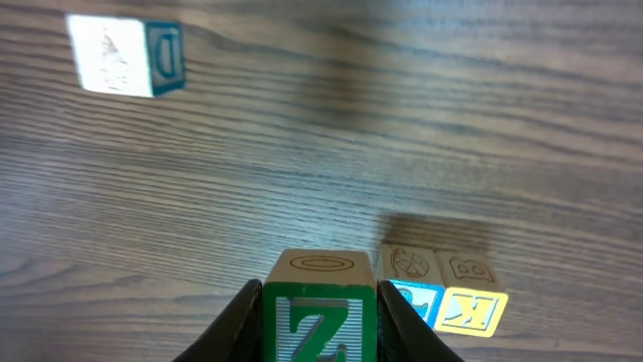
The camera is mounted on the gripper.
Of point (69, 276) and point (210, 167), the one sitting further away is point (69, 276).
The camera is separated from point (70, 327) by 25 cm.
Point (77, 205) is at a depth of 20 cm.
The camera sees point (19, 268) at a depth of 23 cm.
The distance from the camera to point (310, 122) is 16 cm.
The distance separating point (19, 268) and point (210, 167) is roughly 18 cm.
